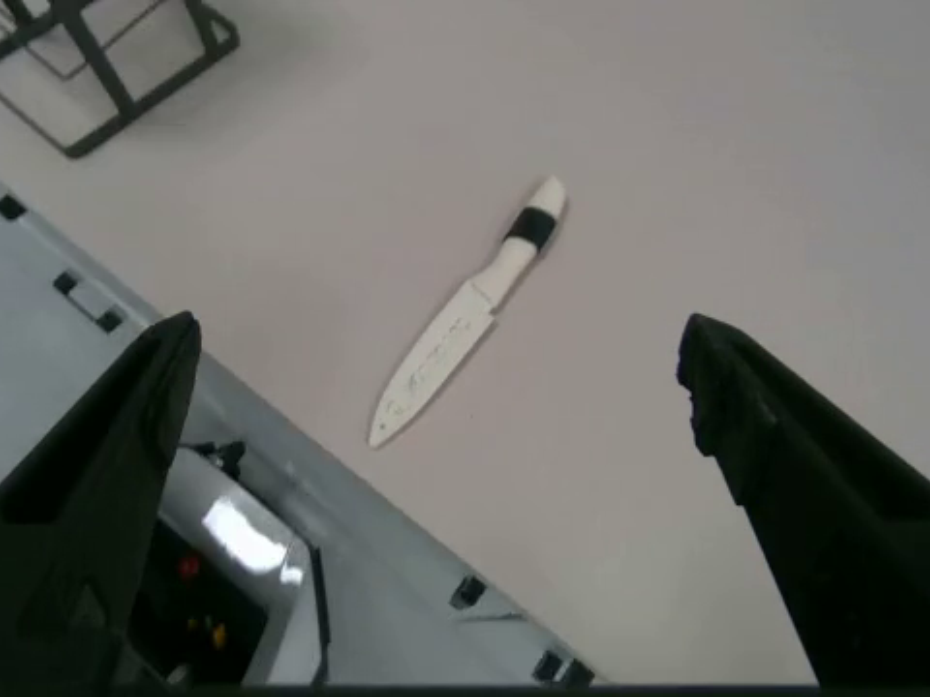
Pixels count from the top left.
need width of the knife at pixel 467,330
I need it in inches. -> Roughly 1.0 in.
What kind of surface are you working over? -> I'm working over a plain, smooth, light-coloured tabletop.
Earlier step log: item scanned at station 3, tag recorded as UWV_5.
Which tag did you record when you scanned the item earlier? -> The tag I recorded was UWV_5.
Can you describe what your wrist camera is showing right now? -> A pale knife with a dark band around its handle lies between my two dark gripper fingers, on a plain light surface. Part of a dark frame or rack shows at the top left. Beyond the surface's edge, at the lower left, there are grey surfaces and a container with a dark interior holding a few small coloured things.
